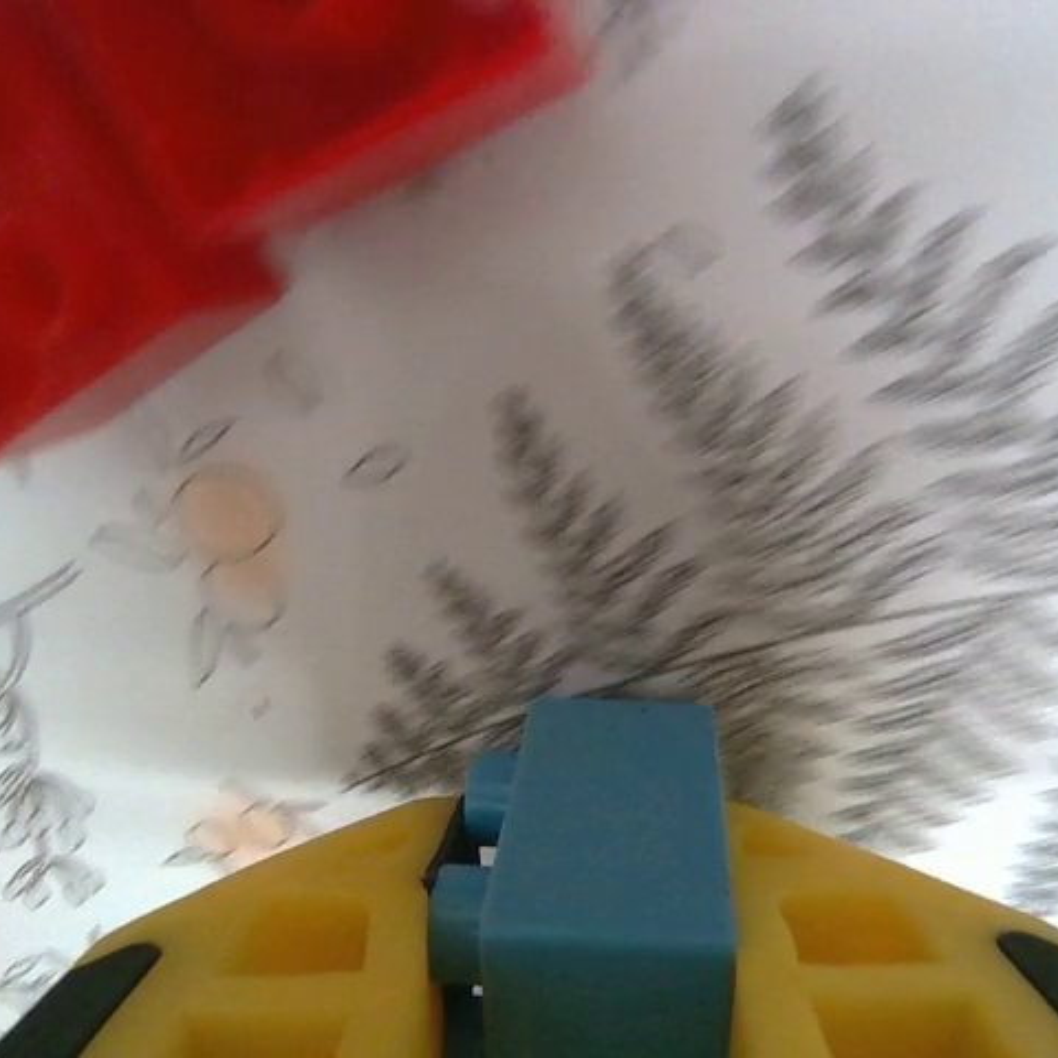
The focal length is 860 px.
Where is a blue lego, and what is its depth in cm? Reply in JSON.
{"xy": [598, 871], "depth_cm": 7.0}
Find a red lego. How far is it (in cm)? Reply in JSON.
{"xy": [135, 199], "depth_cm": 6.9}
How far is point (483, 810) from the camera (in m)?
0.086
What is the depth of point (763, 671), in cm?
9.4
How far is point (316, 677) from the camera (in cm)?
10.3
